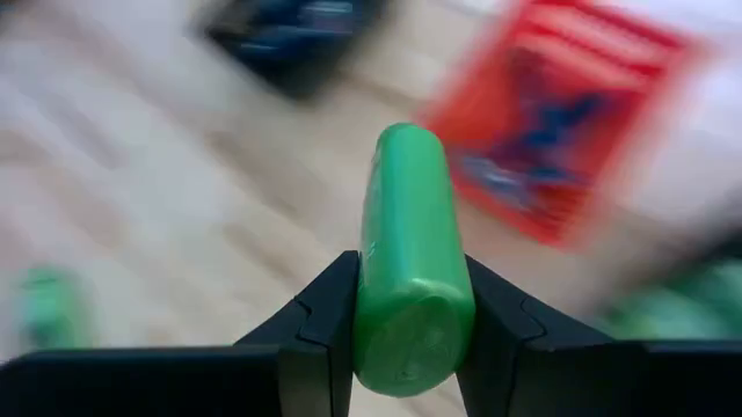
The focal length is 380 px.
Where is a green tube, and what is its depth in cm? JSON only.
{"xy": [413, 323], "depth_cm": 7.7}
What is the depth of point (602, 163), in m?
0.249
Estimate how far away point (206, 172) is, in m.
0.337
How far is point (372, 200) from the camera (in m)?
0.102
